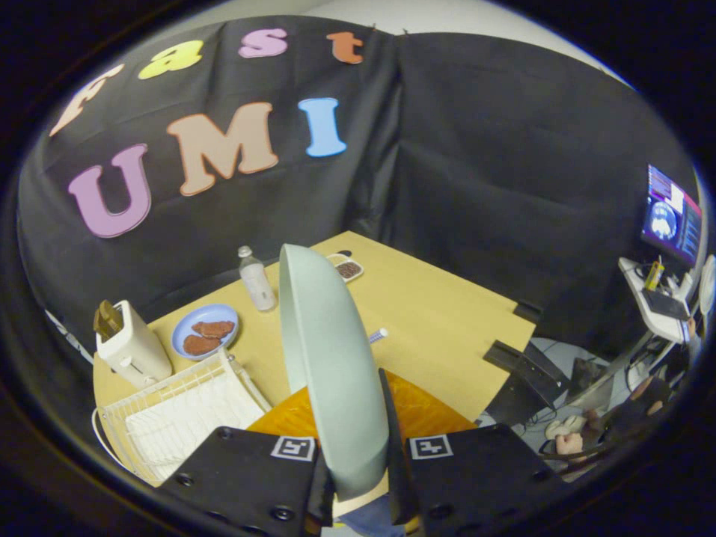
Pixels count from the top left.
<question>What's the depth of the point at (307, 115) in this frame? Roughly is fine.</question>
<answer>Close to 0.77 m.</answer>
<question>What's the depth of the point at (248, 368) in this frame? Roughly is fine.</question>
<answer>Close to 0.45 m.</answer>
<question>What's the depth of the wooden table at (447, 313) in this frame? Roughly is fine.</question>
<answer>Close to 0.55 m.</answer>
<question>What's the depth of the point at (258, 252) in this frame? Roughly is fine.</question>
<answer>Close to 0.93 m.</answer>
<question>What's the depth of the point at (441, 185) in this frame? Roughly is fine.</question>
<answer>Close to 1.04 m.</answer>
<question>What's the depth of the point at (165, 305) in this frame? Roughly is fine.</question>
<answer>Close to 0.74 m.</answer>
